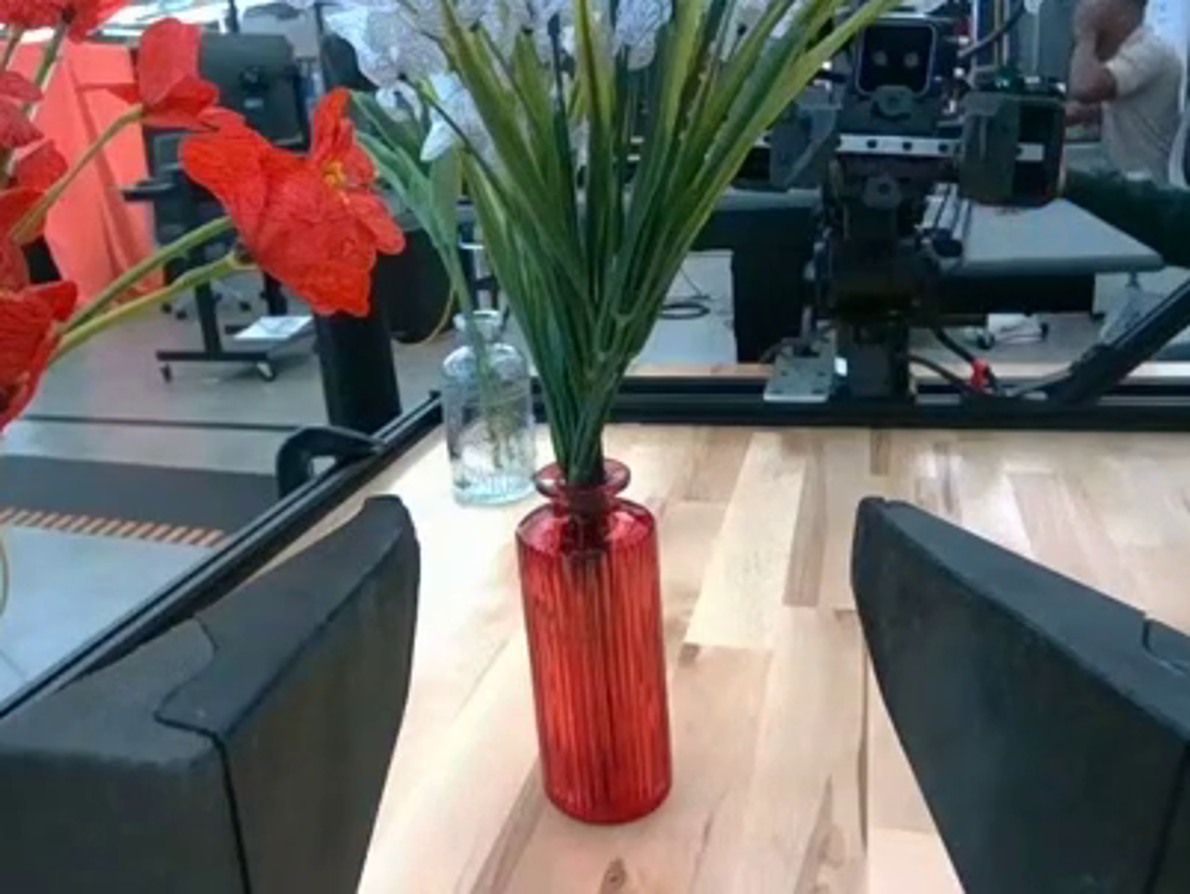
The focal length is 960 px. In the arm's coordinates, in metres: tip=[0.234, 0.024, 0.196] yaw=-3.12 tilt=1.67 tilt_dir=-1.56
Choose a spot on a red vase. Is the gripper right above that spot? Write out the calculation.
Red vase: at (593, 649)
Spot straight below the gripper: below the picture
Offset right in the picture ≈ -0.004 m
Offset up in the picture ≈ 0.215 m
Picture right, in the arm's axes = (cos(yaw), sin(yaw)) = (cos(-3.12), sin(-3.12)) = (-1.000, -0.022)
Picture up, in the arm's axes = (-sin(yaw), cos(yaw)) = (0.022, -1.000)
Move = offset right × picture right + offset up × picture up = -0.004 × (-1.000, -0.022) + 0.215 × (0.022, -1.000) = (0.009, -0.215) m
Target = tip + move = (0.234, 0.024) + (0.009, -0.215) = (0.243, -0.191) m
Distance to move = √(0.009² + (-0.215)²) = 0.215 m
Lined up (within 0.02 m)? 0.215 ≥ 0.02, so no
